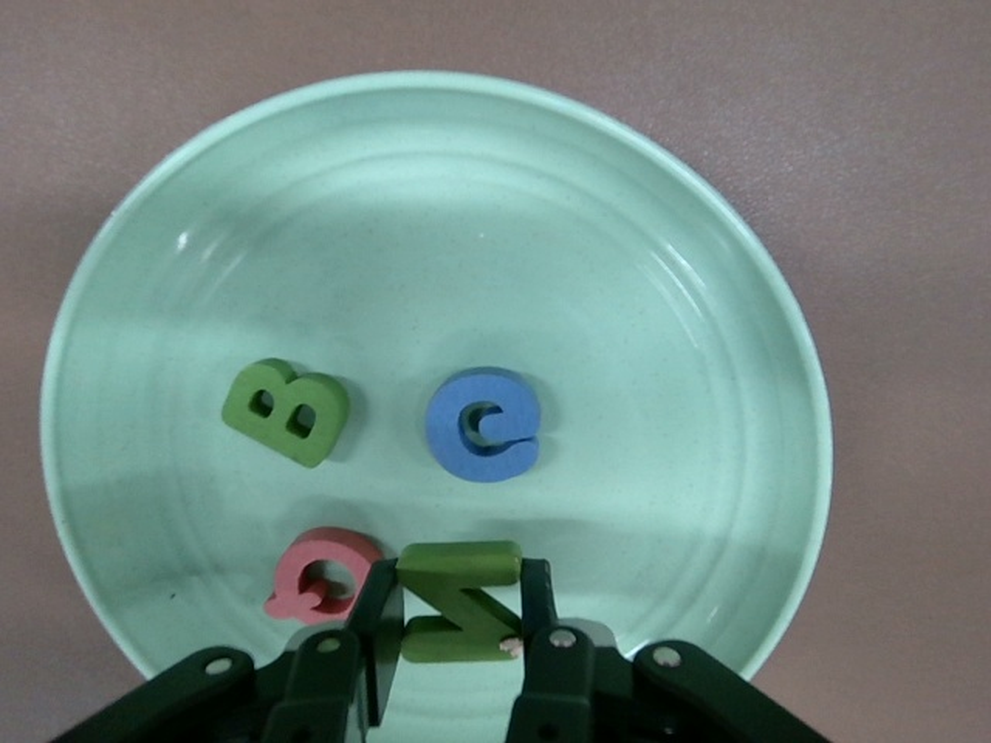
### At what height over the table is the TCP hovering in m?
0.018

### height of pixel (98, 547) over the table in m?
0.023

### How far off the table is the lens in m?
0.162

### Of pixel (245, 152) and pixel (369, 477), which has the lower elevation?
pixel (369, 477)

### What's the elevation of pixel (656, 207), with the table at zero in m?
0.016

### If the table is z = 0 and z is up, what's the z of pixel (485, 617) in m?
0.030

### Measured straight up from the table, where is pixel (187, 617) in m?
0.016

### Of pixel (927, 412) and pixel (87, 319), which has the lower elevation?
pixel (927, 412)

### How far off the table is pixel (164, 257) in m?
0.016

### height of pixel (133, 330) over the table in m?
0.016

